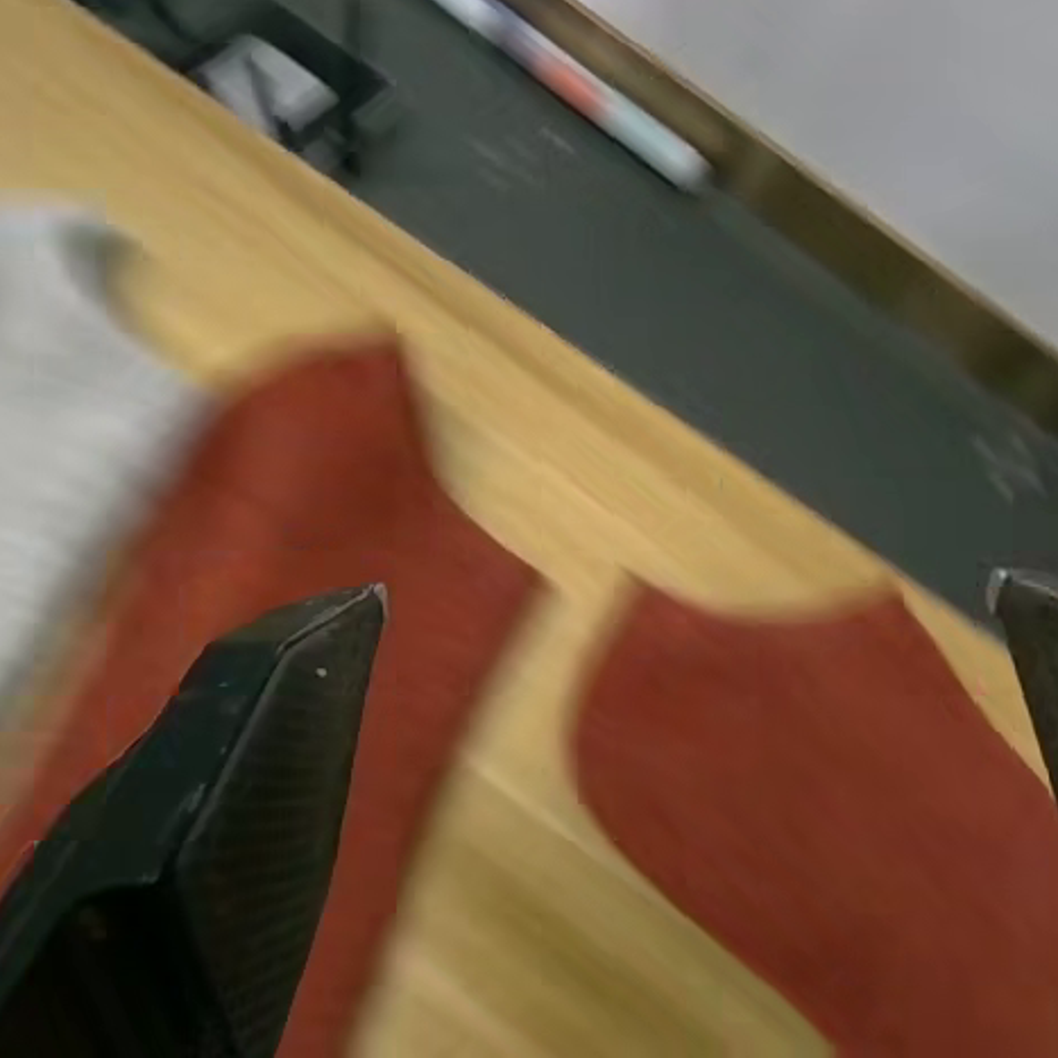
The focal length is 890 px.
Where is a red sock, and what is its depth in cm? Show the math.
Location: (852, 809)
Opposite edges: (735, 953), (1007, 745)
Apparent size = sqrt((1007 - 735)^2 + (953 - 745)^2) = 342 px
Physical size ≈ 7.2 cm
Depth = focal length * physical size / apparent size = 890 * 7.2 / 342 = 18.7 cm
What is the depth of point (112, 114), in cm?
23.0
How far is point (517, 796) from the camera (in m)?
0.181
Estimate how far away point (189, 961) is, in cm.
6.0
